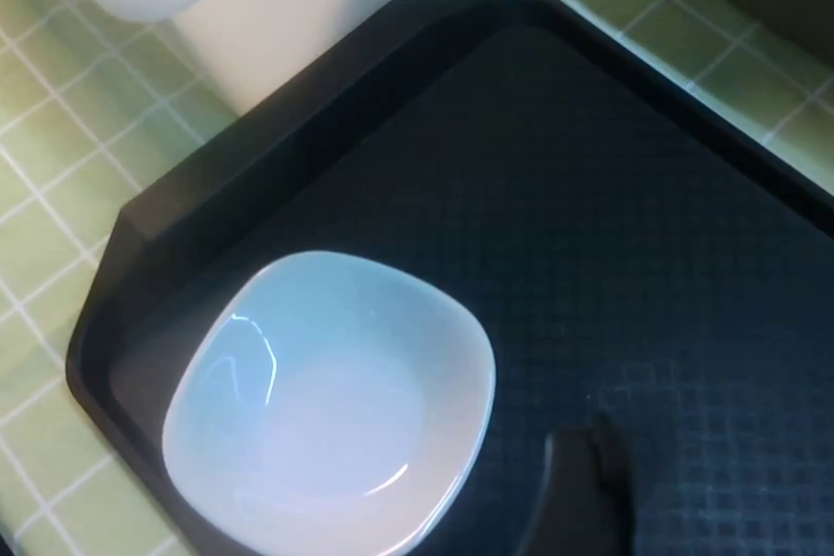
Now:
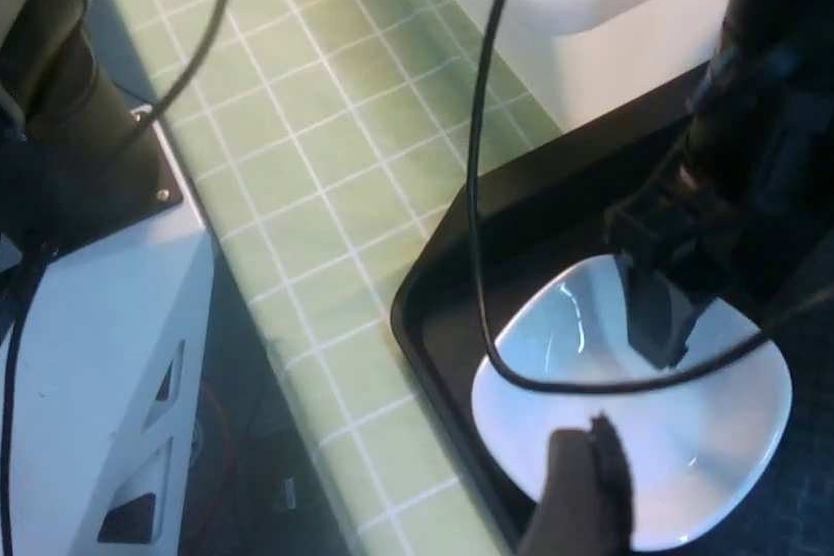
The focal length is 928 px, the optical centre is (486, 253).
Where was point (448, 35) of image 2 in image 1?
[91, 32]
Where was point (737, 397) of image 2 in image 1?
[442, 377]
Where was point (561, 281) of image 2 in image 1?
[245, 293]
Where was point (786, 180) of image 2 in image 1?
moved
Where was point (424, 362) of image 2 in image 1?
[113, 418]
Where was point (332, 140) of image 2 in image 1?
out of view
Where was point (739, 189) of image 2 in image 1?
moved
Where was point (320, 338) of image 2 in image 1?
out of view
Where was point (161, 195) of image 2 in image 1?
out of view
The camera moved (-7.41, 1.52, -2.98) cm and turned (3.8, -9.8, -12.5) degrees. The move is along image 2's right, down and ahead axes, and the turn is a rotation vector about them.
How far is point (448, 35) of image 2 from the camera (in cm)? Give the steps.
Same point in image 1: (91, 32)
Lens distortion: small
With the camera's turn undone = (91, 32) rotated by (-3.8, 9.8, 12.5) degrees = (317, 47)
Parallax in x = 317 - 448 = -131 px
Pixels from centre = 317 - 486 = -169 px
Depth = (focal length * move right - pixels from centre * move ahead) / parallax = (928 * (-7.41) - (-169) * (-2.98)) / (-131) = (-6876.48 - 503.62) / (-131) = -7380.1 / (-131) = 56.3 cm
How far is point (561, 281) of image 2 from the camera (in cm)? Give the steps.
Same point in image 1: (245, 293)
Lens distortion: small
With the camera's turn undone = (245, 293) rotated by (-3.8, 9.8, 12.5) degrees = (398, 318)
Parallax in x = 398 - 561 = -163 px
Pixels from centre = 398 - 486 = -88 px
Depth = (focal length * move right - pixels from centre * move ahead) / parallax = (928 * (-7.41) - (-88) * (-2.98)) / (-163) = (-6876.48 - 262.24) / (-163) = -7138.72 / (-163) = 43.8 cm
